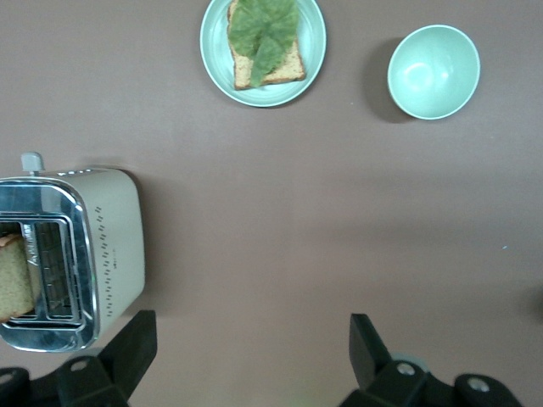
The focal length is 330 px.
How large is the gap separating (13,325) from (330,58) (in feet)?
2.034

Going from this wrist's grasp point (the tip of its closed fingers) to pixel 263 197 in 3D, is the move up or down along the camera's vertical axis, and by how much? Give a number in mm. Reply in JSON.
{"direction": "up", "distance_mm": 79}

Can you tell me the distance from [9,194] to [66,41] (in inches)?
11.69

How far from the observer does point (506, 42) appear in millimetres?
525

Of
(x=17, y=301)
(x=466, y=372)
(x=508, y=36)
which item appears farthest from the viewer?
(x=466, y=372)

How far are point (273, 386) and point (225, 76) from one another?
23.59 inches

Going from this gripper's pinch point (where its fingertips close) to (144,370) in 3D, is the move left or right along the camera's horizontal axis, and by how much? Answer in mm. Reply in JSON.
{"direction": "left", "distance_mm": 45}

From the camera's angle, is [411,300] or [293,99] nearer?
[293,99]

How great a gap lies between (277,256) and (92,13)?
0.517 meters

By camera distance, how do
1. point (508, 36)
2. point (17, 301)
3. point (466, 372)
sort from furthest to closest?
point (466, 372) → point (508, 36) → point (17, 301)

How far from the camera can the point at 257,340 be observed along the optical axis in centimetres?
64.7

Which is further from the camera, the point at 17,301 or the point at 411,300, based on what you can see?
the point at 411,300

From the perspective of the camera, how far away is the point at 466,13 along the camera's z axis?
1.703ft

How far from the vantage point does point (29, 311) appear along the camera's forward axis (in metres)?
0.458

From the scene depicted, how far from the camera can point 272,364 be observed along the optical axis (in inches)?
25.86

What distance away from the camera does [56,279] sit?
0.462 meters

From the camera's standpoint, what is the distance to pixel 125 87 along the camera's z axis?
55.9 centimetres

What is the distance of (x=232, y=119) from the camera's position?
1.849 feet

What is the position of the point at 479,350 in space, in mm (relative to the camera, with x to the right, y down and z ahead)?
(401, 280, 635)

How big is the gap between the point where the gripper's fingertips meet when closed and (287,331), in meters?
0.511

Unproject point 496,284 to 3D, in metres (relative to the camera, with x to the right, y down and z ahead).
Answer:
(0.415, 0.144, 0.607)

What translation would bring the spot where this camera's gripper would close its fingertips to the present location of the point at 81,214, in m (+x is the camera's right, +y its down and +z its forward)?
(-0.239, -0.052, 0.257)

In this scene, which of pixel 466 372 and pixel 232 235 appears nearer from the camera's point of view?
pixel 232 235

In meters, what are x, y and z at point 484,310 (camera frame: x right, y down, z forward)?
(0.398, 0.197, 0.618)

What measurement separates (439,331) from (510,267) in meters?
0.176

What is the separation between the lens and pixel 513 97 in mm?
541

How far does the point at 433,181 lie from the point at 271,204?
28.7cm
